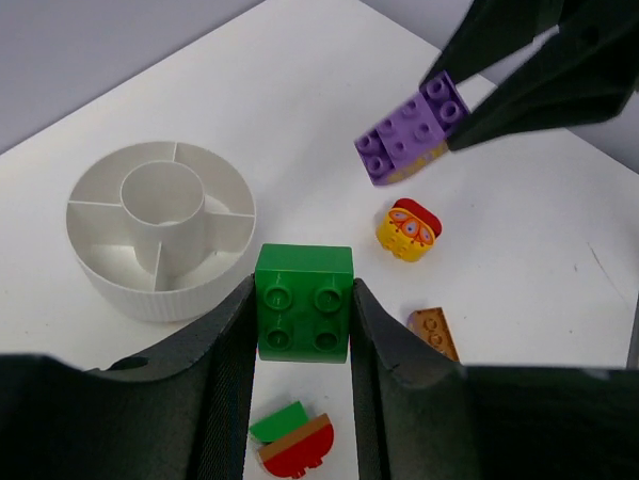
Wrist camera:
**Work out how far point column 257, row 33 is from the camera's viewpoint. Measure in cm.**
The depth is 63 cm.

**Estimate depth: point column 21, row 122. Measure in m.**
Around 0.43 m.

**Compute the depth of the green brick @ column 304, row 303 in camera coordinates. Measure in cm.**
About 14 cm from the camera.

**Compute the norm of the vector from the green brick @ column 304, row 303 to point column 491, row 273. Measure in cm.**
Around 43 cm.

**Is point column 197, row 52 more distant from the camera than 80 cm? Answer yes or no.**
No

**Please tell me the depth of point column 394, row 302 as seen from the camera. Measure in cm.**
Somewhere near 46 cm.

